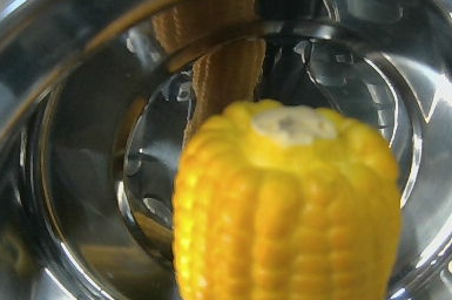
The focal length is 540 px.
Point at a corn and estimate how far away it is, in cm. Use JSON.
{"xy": [288, 217], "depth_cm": 10.3}
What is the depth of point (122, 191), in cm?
22.9
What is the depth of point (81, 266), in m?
0.223
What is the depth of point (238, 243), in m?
0.106
